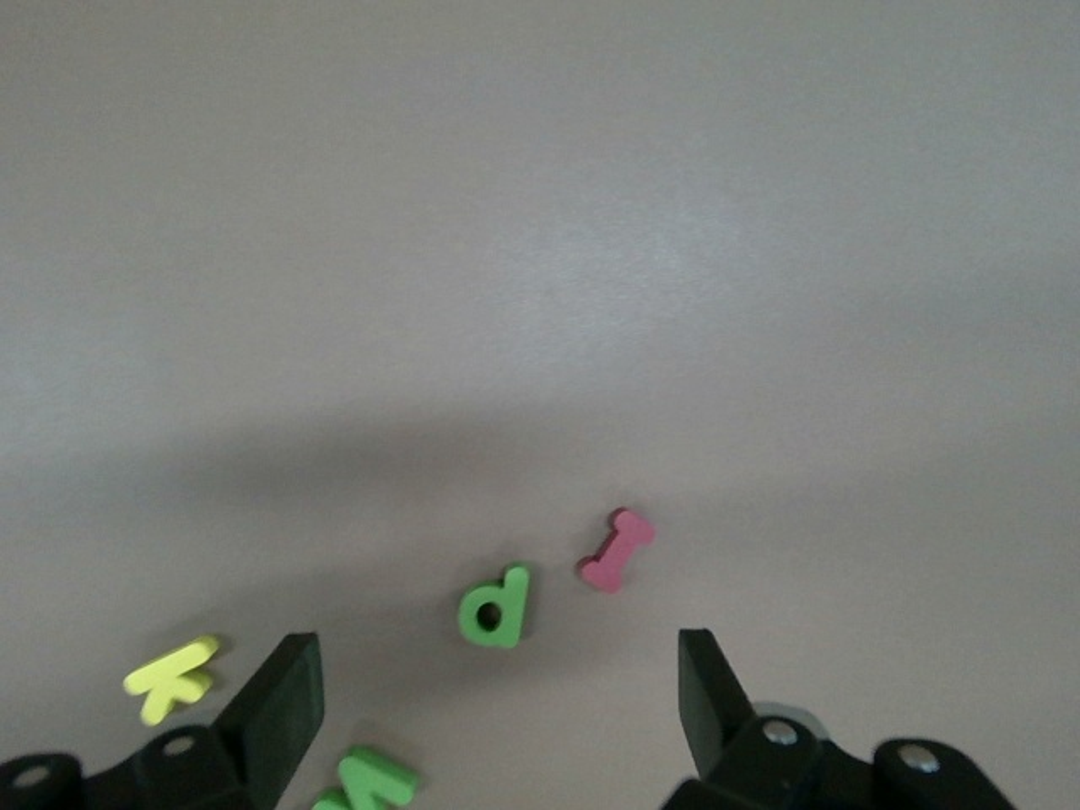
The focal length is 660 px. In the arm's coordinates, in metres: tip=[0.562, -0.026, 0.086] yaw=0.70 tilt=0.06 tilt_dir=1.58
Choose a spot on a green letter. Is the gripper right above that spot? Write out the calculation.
Green letter: at (375, 785)
Where the gripper would land: (504, 545)
Error right in the image: about -0.052 m
Error up in the image: about -0.093 m
Image right, in the arm's axes = (cos(yaw), sin(yaw)) = (cos(0.70), sin(0.70)) = (0.765, 0.644)
Image up, in the arm's axes = (-sin(yaw), cos(yaw)) = (-0.644, 0.765)
Move = error right * image right + error up * image up = -0.052 * (0.765, 0.644) + (-0.093) * (-0.644, 0.765) = (0.020, -0.105) m
Goal = tip + move = (0.562, -0.026) + (0.020, -0.105) = (0.582, -0.131) m
Distance to move = sqrt(0.020^2 + (-0.105)^2) = 0.107 m
Lined up (within 0.02 m)? 0.107 >= 0.02, so no
